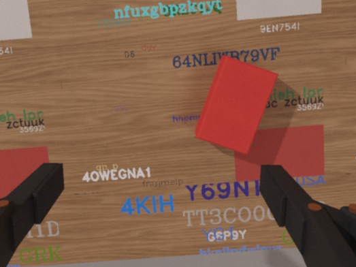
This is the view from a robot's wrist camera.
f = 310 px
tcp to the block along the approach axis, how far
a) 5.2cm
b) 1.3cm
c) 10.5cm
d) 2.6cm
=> c) 10.5cm
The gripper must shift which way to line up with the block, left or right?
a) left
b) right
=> b) right
